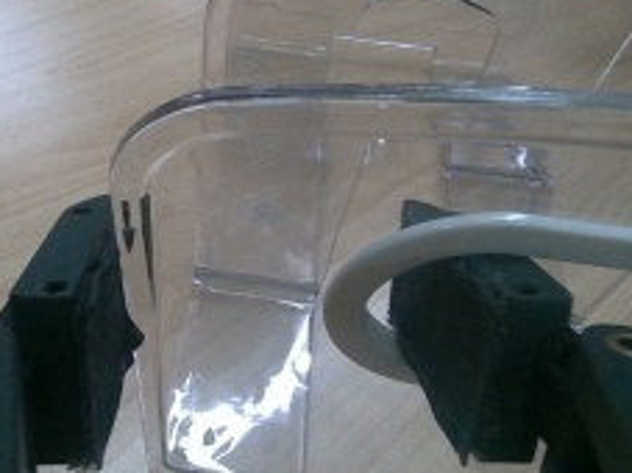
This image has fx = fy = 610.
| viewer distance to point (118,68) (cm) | 29.8 |
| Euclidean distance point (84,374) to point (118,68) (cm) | 25.5 |
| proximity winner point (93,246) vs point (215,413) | point (93,246) |
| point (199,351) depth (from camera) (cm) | 20.4 |
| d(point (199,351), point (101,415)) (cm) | 12.2 |
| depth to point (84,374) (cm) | 7.6 |
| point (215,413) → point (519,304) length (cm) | 13.5 |
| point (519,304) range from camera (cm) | 8.0 |
